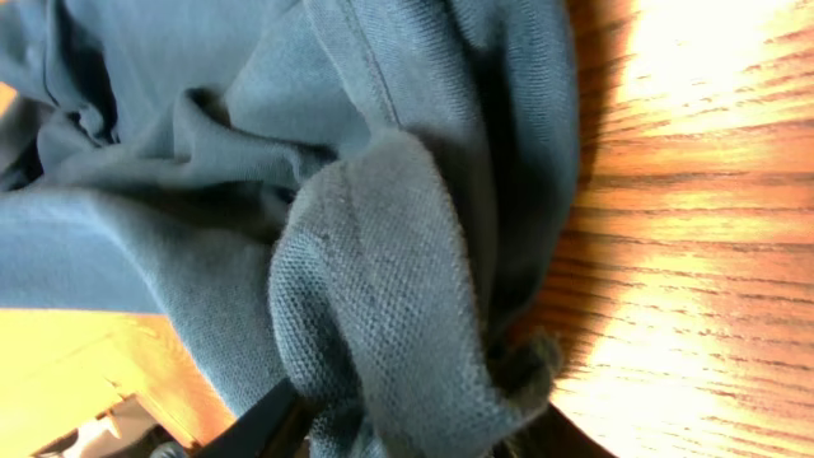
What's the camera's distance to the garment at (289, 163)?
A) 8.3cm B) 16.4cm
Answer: B)
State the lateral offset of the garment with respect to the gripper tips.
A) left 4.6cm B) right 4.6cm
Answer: A)
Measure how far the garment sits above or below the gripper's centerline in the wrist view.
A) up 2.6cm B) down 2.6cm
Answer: A)
